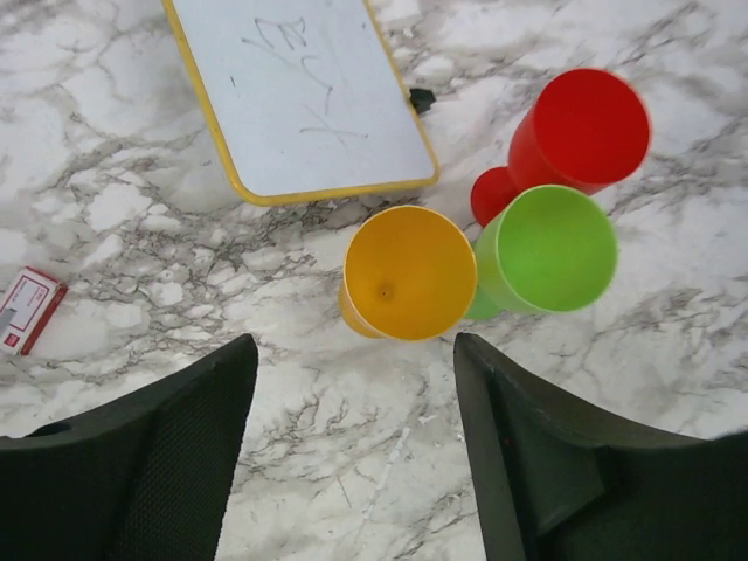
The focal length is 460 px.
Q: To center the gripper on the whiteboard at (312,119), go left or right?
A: I'm going with left.
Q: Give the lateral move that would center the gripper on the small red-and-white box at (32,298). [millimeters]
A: Just about 293 mm left.
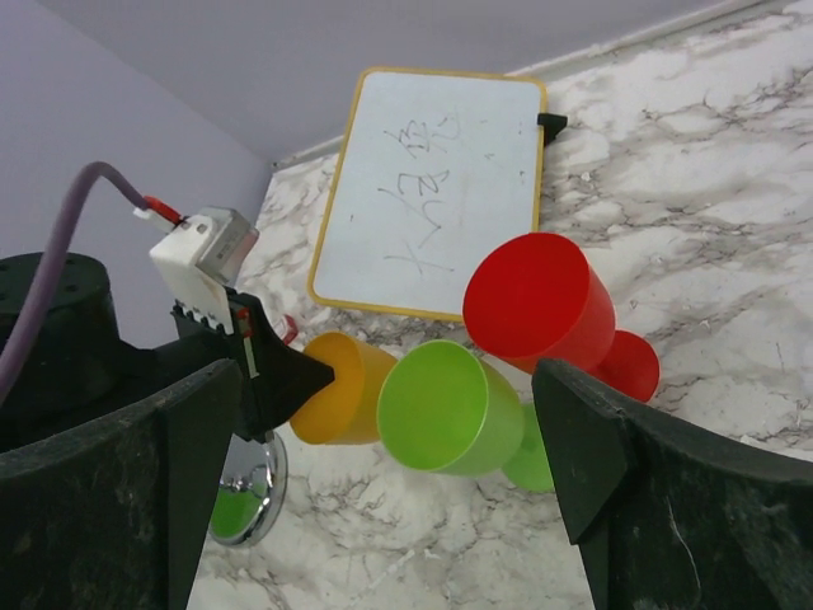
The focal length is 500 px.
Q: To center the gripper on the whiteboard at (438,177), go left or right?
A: I'm going with right.
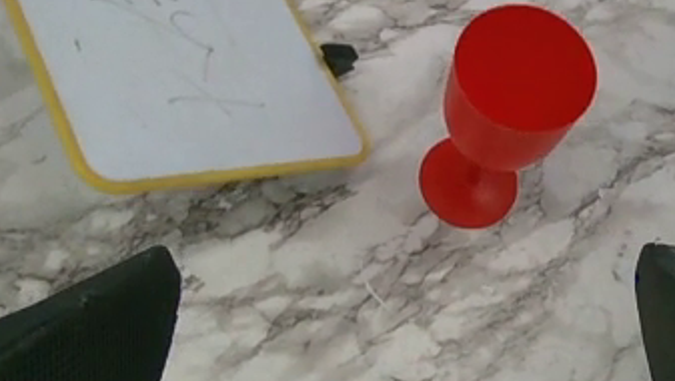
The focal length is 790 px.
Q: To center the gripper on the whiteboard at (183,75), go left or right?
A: I'm going with left.
